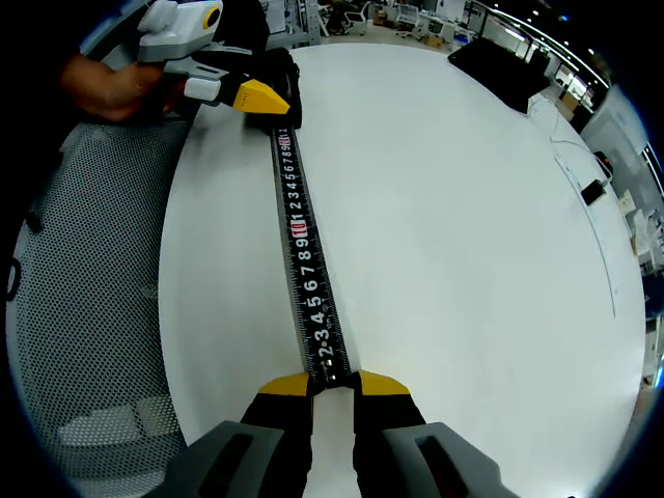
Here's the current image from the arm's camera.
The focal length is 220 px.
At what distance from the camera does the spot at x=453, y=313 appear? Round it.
About 0.14 m
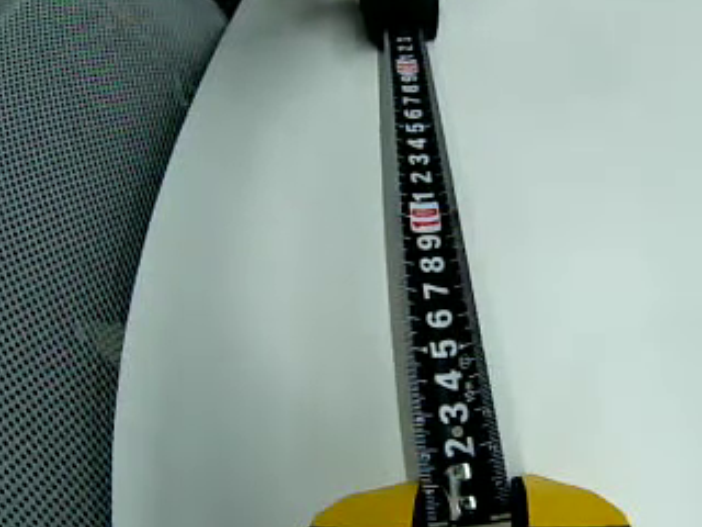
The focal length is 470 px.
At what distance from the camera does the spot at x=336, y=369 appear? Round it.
About 0.16 m
